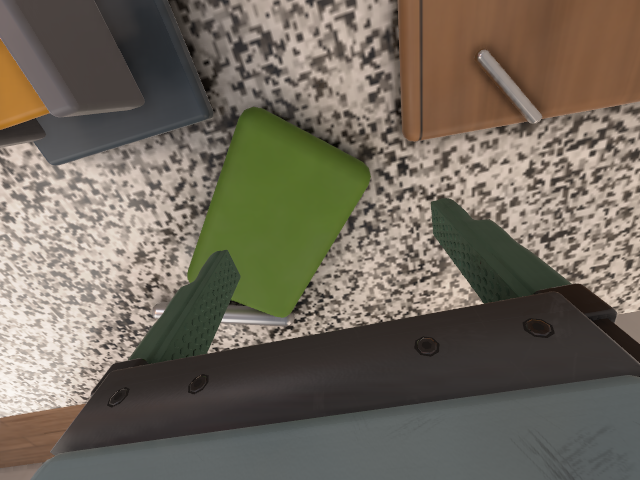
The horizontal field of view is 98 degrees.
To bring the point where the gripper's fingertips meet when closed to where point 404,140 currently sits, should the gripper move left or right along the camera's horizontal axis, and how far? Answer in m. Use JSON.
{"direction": "right", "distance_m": 0.057}

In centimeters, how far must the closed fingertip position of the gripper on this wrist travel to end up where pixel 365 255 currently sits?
10.5

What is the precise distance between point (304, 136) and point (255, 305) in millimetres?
149

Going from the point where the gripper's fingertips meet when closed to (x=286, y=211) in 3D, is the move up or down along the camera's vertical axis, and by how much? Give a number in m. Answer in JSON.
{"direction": "up", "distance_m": 0.022}

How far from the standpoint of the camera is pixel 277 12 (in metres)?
0.169

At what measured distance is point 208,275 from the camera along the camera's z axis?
0.134m

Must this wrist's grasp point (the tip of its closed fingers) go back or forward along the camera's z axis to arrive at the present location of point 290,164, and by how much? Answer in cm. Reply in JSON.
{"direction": "forward", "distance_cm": 3.4}

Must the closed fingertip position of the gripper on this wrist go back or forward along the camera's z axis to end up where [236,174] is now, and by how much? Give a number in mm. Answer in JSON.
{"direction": "forward", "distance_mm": 37}

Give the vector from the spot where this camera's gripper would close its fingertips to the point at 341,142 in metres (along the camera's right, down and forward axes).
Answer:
(0.011, -0.073, 0.051)

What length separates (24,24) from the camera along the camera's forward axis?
0.096m

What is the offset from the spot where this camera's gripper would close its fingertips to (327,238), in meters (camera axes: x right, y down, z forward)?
(0.001, -0.002, 0.061)

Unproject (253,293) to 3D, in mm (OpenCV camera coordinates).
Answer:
(-57, 46, 239)

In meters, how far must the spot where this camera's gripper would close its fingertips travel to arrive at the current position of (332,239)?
0.064

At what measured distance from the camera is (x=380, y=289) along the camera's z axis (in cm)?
26.8

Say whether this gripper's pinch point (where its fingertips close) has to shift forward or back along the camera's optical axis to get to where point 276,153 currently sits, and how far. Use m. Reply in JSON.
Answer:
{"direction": "forward", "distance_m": 0.030}

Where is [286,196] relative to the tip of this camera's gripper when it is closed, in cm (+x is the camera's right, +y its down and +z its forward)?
(-2.8, -3.2, 4.4)

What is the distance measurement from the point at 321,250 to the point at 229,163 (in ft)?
0.302

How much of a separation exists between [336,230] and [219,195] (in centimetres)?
8.9

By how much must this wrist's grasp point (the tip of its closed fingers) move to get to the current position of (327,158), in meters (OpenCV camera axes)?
(0.001, -0.055, 0.033)

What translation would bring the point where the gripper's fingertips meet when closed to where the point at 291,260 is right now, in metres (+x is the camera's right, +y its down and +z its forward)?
(-0.027, 0.015, 0.070)
